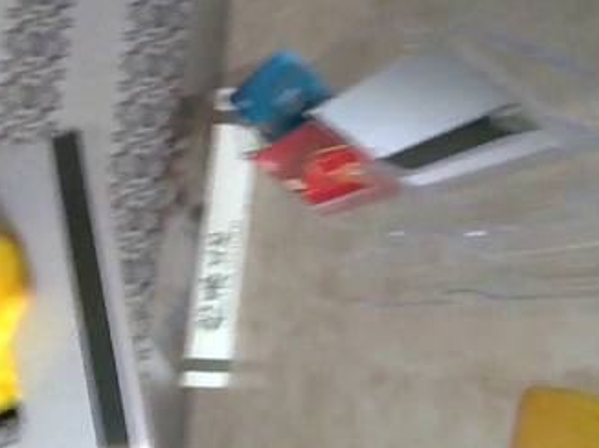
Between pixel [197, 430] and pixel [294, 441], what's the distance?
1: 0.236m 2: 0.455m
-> 1
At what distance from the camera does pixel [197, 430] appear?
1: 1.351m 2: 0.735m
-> 2
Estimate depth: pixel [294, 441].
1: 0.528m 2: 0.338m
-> 1
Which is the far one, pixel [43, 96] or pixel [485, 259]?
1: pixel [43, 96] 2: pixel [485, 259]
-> 1
